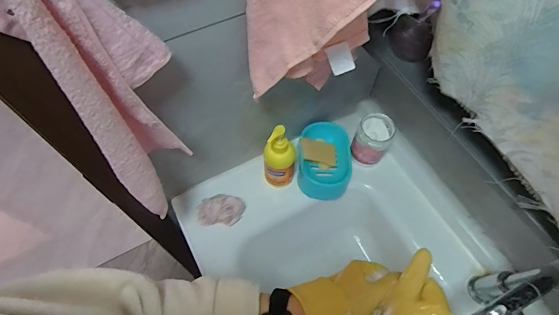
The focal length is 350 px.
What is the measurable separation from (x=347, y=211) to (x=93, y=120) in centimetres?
56.8

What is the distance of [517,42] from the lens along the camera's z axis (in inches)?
12.96

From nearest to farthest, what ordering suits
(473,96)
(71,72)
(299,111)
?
(71,72) < (473,96) < (299,111)

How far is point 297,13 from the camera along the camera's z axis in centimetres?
39.8

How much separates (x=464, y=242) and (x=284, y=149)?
414 mm

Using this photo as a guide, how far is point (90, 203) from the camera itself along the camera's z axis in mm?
1500

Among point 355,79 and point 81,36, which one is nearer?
point 81,36

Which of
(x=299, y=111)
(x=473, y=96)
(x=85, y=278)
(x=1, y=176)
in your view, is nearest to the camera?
(x=85, y=278)

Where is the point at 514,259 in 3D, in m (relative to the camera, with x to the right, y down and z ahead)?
(0.431, 0.187, 0.635)

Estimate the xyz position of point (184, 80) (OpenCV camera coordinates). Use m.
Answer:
(-0.132, -0.107, 0.482)

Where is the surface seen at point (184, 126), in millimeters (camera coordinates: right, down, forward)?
(-154, -49, 560)

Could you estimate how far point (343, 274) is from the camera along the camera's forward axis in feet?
1.390

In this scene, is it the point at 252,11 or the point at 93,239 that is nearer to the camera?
the point at 252,11

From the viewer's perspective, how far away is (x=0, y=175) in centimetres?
159.0

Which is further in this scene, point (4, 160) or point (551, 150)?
point (4, 160)

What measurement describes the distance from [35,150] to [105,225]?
53.3 centimetres

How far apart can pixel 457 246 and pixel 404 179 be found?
16.9 centimetres

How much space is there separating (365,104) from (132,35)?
592mm

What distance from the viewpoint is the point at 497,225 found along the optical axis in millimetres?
667

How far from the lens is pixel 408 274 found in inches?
15.92

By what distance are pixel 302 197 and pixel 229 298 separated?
391mm

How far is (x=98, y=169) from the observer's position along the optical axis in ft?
1.848

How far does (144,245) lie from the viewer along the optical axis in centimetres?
143.1
